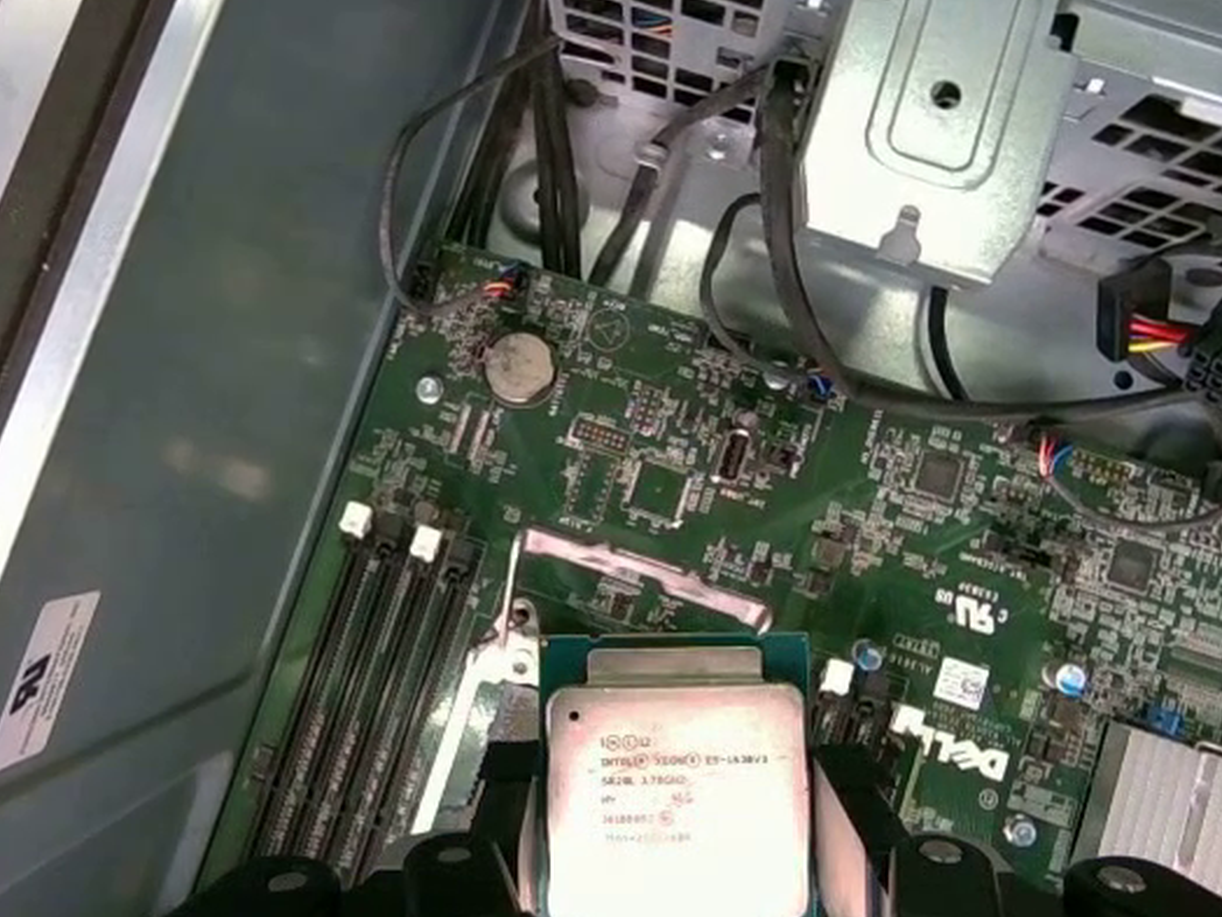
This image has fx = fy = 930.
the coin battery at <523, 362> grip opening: 0.8 inches
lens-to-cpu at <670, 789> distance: 5.9 inches
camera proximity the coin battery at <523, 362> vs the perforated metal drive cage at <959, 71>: the perforated metal drive cage
